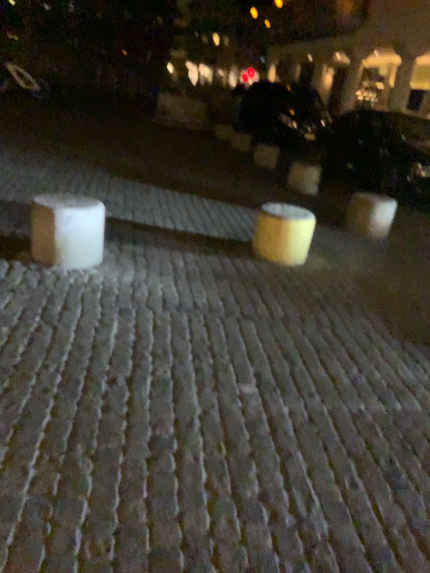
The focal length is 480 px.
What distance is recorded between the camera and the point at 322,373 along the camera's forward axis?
8.56 feet

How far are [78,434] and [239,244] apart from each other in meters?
2.96

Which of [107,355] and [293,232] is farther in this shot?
[293,232]

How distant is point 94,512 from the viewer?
1557mm

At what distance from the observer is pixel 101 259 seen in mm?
3613

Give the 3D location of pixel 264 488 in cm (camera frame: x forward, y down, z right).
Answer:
(177, 76, 18)

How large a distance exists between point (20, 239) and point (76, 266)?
691mm

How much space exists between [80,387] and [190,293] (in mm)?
1364

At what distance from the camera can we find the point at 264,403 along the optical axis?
2.27 meters

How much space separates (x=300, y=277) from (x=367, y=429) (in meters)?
1.96

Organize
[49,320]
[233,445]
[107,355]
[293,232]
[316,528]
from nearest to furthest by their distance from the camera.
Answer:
[316,528] → [233,445] → [107,355] → [49,320] → [293,232]

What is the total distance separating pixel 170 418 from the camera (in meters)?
2.06

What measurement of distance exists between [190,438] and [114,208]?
3378mm

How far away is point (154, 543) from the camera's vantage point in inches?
58.8

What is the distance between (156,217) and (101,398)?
9.79 feet

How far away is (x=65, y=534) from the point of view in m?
1.47

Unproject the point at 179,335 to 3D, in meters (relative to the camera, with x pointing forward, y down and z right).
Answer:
(2.78, 0.32, -0.20)

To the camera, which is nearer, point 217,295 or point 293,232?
point 217,295

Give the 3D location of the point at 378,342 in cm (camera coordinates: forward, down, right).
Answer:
(311, 40, 106)

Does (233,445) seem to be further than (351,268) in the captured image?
No

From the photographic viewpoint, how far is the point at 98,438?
187 centimetres

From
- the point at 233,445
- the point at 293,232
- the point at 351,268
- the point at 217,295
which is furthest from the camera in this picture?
the point at 351,268

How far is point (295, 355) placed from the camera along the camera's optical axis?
2758mm
